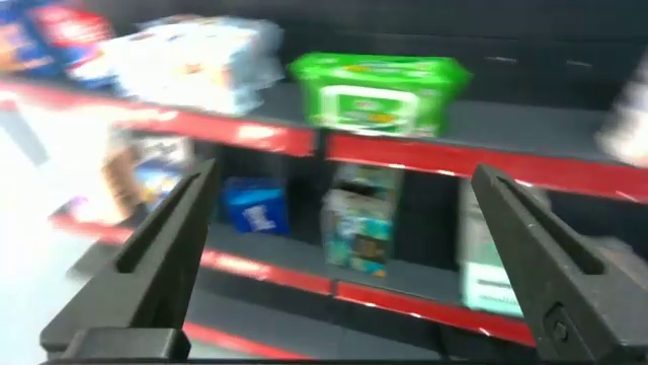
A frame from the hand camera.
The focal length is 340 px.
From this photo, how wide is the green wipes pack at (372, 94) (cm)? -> Around 10.3 centimetres.
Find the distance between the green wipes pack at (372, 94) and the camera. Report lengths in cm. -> Around 43.5 centimetres.
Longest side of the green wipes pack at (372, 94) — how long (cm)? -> Around 19.5 centimetres.
